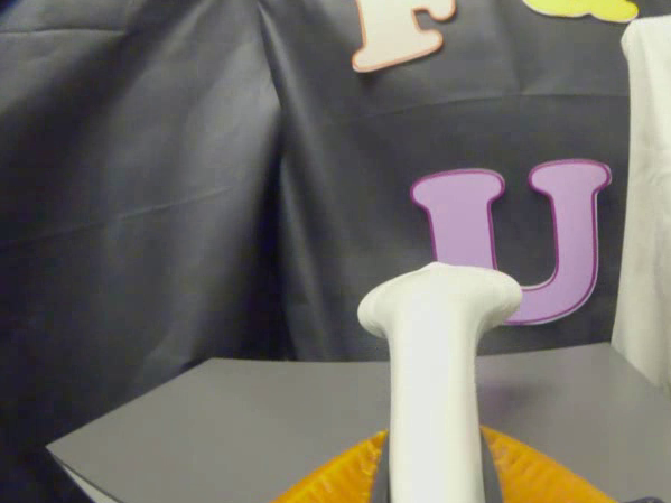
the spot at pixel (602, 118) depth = 0.426 metres
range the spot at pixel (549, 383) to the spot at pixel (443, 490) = 0.225 metres
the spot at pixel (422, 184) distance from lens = 0.573 metres
